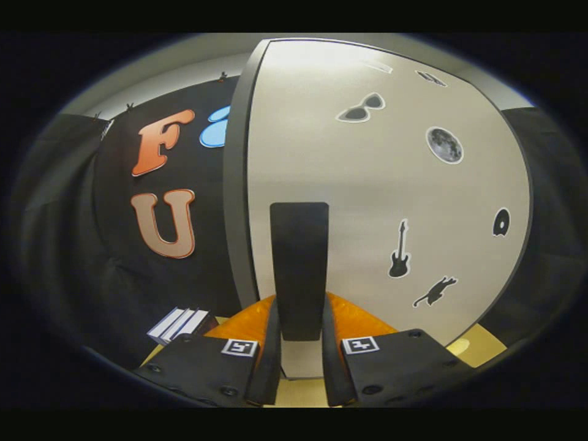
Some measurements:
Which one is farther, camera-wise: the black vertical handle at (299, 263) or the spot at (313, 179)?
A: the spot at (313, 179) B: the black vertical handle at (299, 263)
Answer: A
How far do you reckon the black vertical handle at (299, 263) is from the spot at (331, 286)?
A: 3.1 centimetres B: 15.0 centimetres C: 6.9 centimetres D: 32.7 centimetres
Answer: C
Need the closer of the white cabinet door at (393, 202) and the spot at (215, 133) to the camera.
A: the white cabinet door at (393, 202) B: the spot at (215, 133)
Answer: A
